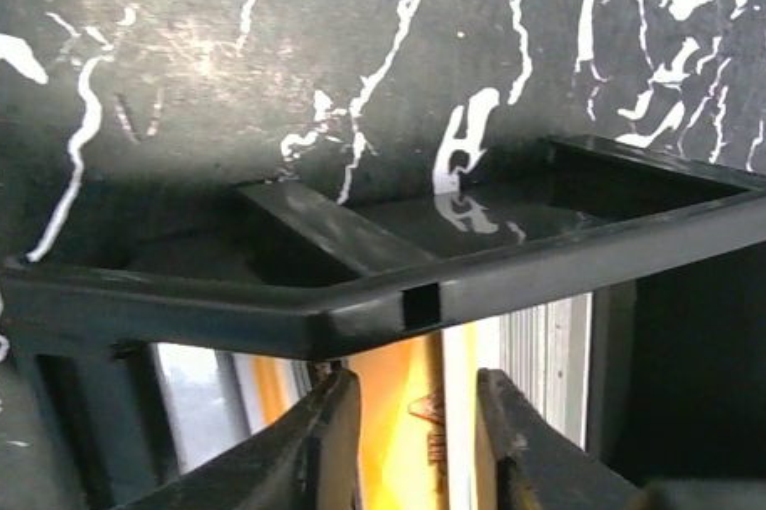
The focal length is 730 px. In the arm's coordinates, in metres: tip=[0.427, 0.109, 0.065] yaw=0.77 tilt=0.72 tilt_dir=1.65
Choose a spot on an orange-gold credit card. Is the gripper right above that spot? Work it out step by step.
Orange-gold credit card: pixel (398, 369)
Where the gripper would land: (373, 351)
Gap right in the picture ≈ 0.006 m
Gap up in the picture ≈ -0.006 m
Picture right, in the arm's axes = (cos(yaw), sin(yaw)) = (cos(0.77), sin(0.77)) = (0.718, 0.696)
Picture up, in the arm's axes = (-sin(yaw), cos(yaw)) = (-0.696, 0.718)
Move = gap right × picture right + gap up × picture up = 0.006 × (0.718, 0.696) + (-0.006) × (-0.696, 0.718) = (0.008, 0.000) m
New position = tip + move = (0.427, 0.109) + (0.008, 0.000) = (0.435, 0.109) m
Length of the move = √(0.008² + 0.000²) = 0.008 m
Lined up (within 0.02 m)? 0.008 < 0.02, so yes
